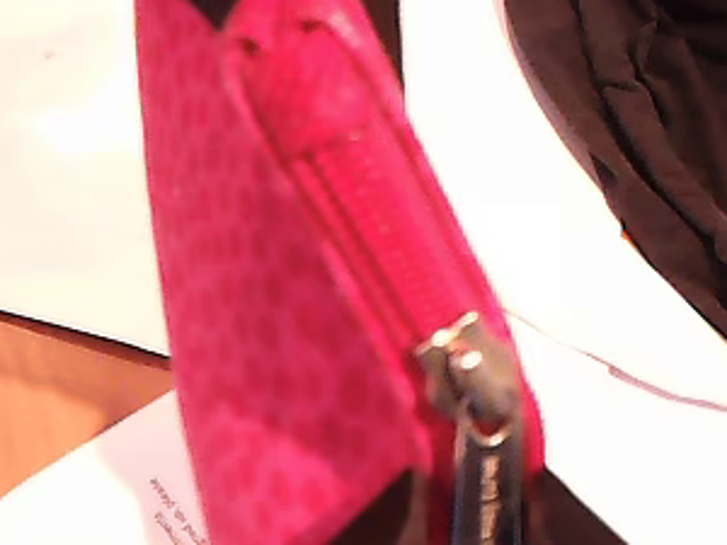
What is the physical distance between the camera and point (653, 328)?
39.4cm

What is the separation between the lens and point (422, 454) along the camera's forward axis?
0.12 m

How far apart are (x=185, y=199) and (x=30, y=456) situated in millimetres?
192

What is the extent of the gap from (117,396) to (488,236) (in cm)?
14.3

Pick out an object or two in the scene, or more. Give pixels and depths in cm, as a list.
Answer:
- zipper (371,209): 10.3 cm

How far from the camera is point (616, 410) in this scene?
1.229 feet

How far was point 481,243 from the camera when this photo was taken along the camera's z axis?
0.40m

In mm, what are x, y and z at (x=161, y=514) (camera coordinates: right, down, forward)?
(-58, 71, 326)

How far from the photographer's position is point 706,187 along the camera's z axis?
41.8 centimetres

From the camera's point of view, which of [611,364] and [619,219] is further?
[619,219]

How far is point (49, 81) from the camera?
0.40 metres

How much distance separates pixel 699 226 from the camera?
0.40m

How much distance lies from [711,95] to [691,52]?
0.03 metres

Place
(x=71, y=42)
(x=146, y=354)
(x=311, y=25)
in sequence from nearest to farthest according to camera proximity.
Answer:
(x=311, y=25), (x=146, y=354), (x=71, y=42)

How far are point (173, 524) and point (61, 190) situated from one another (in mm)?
120

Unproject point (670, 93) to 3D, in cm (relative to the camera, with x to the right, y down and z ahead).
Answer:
(12.4, -7.3, 43.5)

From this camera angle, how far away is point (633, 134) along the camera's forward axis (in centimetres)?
41.6

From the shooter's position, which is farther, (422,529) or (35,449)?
(35,449)
